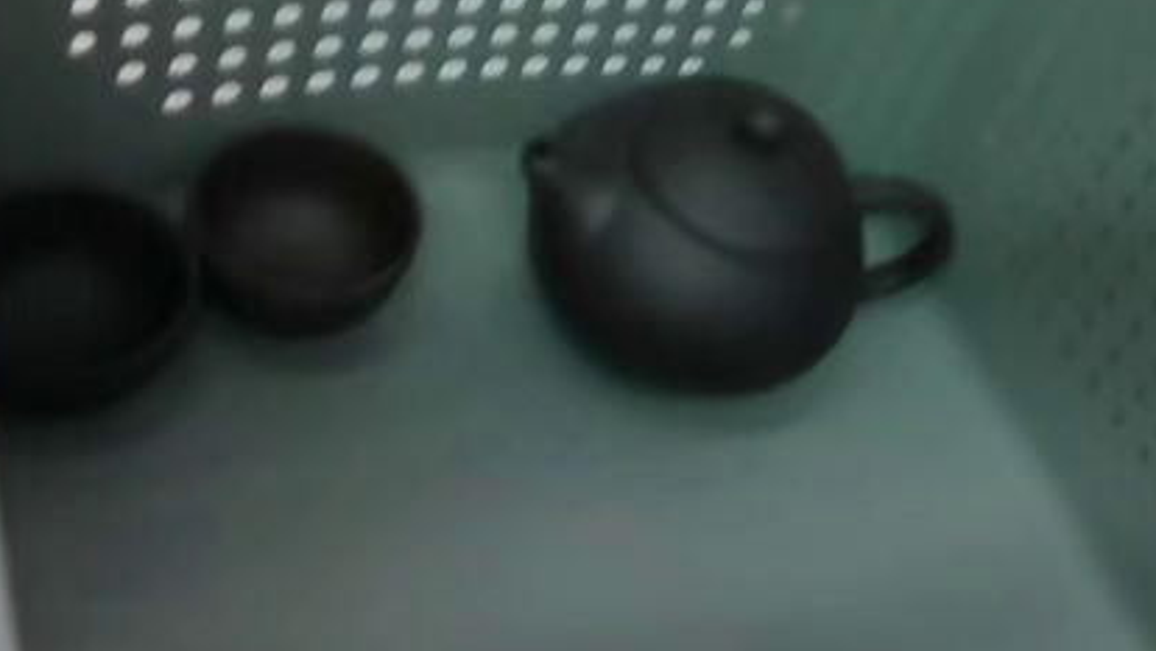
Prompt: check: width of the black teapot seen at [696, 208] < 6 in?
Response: yes

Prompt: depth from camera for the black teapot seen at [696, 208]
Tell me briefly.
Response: The black teapot seen at [696, 208] has a depth from the camera of 14 in.

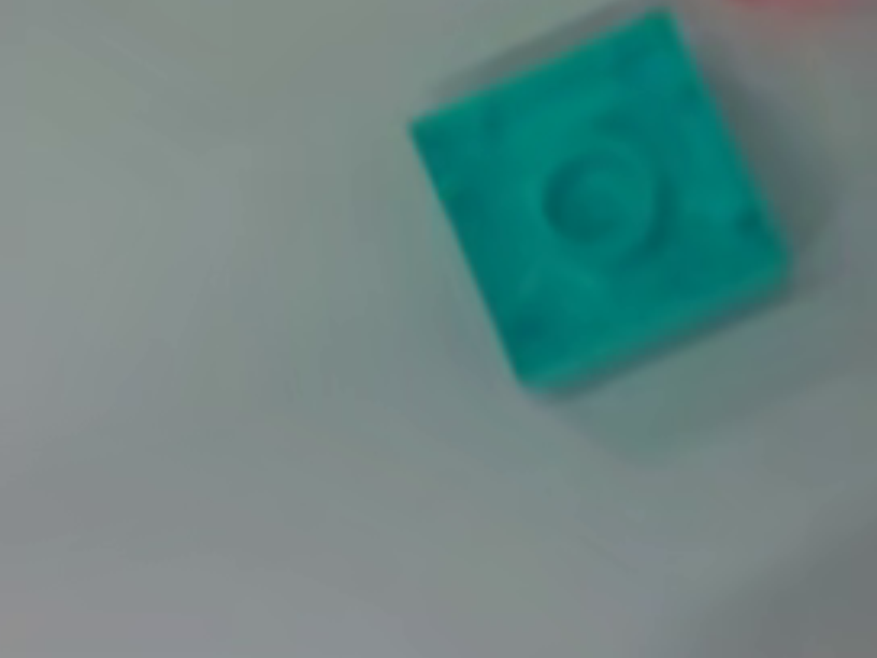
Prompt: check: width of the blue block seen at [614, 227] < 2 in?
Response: yes

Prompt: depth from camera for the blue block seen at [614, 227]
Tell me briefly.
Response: The blue block seen at [614, 227] has a depth from the camera of 8 in.

